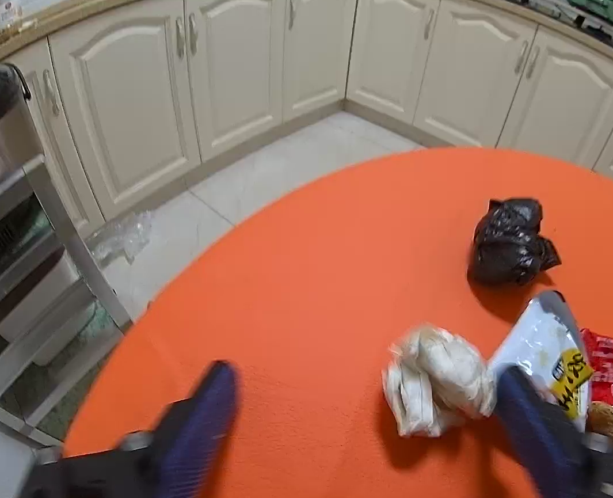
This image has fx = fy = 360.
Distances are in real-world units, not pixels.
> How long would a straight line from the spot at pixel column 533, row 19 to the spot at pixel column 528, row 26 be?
2.9 cm
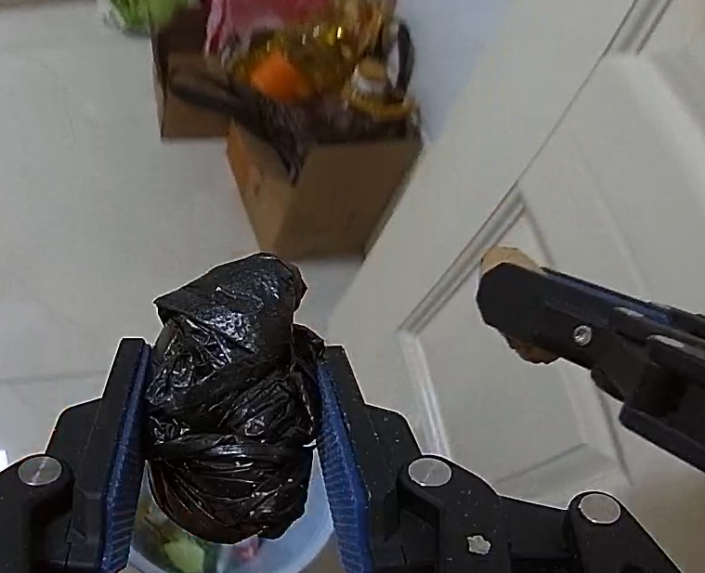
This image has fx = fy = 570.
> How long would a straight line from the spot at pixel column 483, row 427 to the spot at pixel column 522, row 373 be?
9.4 cm
